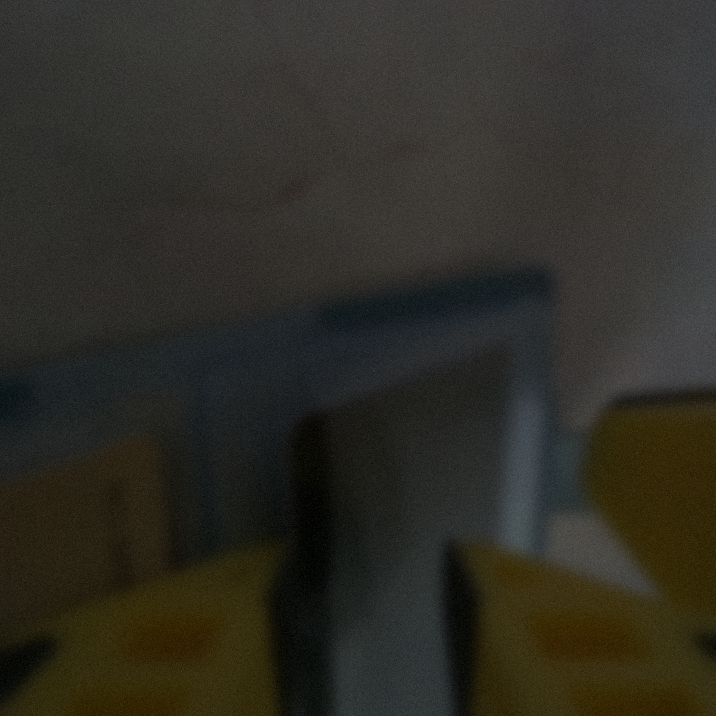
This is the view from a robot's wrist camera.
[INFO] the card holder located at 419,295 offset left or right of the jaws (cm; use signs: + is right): 0.8
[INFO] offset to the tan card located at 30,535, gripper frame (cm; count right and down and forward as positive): (-3.8, -2.3, -1.6)
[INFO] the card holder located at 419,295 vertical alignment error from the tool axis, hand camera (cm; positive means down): -3.0
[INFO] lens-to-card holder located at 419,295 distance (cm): 11.3
